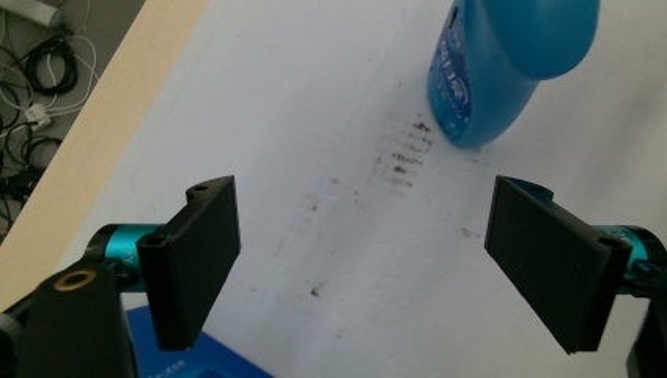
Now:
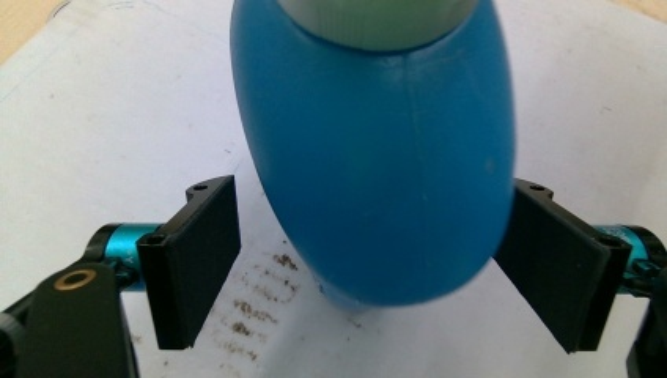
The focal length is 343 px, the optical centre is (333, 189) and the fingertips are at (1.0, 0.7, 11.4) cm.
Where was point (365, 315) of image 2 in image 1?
[481, 154]
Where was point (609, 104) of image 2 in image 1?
out of view
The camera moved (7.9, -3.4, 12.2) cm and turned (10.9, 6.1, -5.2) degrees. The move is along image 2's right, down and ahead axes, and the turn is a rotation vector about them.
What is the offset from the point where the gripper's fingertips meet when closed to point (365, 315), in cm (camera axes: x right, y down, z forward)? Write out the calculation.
In image 1: (481, 154)
Lens distortion: small
Corrected for the turn = (481, 154) rotated by (-10.9, -6.1, 5.2) degrees = (439, 231)
Shift in y = 231 - 315 = -84 px
Pixels from centre = 231 - 189 = 42 px
Depth = (focal length × move down - pixels from centre × move ahead) / shift = (343 × (-3.4) - 42 × 12.2) / (-84) = (-1166.2 - 512.4) / (-84) = -1678.6 / (-84) = 20.0 cm
Right of the camera = (x - centre x) × depth / focal length = (365 - 333) × 20.0 / 343 = 1.9 cm
Down from the camera = (y - centre y) × depth / focal length = (315 - 189) × 20.0 / 343 = 7.3 cm
From the fingertips = (right, down, depth) - fingertips = (1.9, 7.3, 20.0) - (1.0, 0.7, 11.4) = (0.9, 6.6, 8.6) cm
Between the fingers? no
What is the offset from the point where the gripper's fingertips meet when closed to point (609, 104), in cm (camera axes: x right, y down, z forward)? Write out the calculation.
In image 1: out of view, so can't triangulate
Estimated depth ≈ 24.9 cm
Right of the camera ≈ 20.3 cm
Down from the camera ≈ -6.2 cm
From the fingertips = (right, down, depth) - fingertips = (20.3, -6.2, 24.9) - (1.0, 0.7, 11.4) = (19.3, -6.9, 13.5) cm
Between the fingers? no
